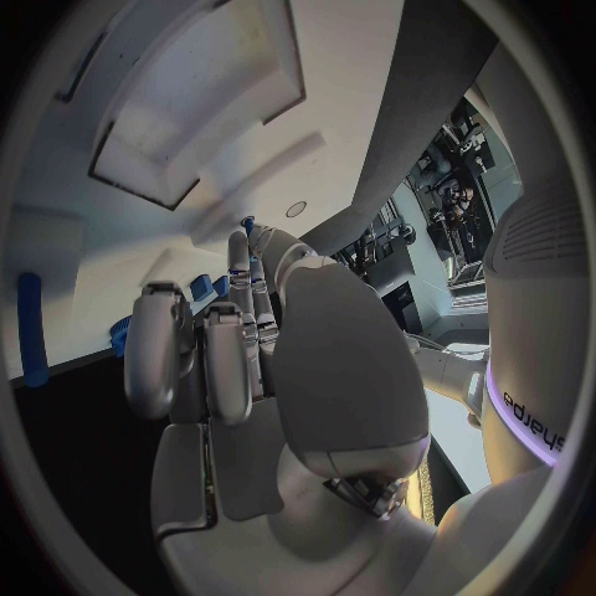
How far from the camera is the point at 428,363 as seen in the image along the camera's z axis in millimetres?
345

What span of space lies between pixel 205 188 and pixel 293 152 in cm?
5.6

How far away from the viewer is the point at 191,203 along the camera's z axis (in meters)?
0.085

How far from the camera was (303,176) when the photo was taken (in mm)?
113

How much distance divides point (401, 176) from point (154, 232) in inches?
13.34

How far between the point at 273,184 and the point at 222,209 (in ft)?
0.122

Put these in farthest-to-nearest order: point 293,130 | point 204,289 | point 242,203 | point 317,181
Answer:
point 204,289, point 317,181, point 242,203, point 293,130

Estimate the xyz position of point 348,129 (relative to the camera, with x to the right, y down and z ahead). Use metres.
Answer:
(0.039, -0.095, 0.092)

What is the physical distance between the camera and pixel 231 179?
87mm

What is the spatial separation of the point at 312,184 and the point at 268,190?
0.143 feet

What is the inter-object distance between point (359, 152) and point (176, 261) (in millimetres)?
176

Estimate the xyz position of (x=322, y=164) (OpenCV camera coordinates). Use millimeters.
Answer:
(22, -82, 113)

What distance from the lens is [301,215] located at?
0.577 feet

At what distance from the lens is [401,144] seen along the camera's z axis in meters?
0.138

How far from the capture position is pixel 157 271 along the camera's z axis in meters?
0.113

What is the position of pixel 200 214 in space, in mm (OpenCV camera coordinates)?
(-62, -45, 97)

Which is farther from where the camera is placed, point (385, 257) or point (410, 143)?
point (385, 257)

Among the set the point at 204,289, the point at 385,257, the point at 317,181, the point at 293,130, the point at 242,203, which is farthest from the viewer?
the point at 385,257

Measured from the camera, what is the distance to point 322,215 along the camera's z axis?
0.218 metres

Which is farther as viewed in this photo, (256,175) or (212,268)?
(212,268)

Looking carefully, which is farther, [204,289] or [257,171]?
[204,289]

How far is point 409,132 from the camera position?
0.119m

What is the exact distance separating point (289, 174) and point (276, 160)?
15mm
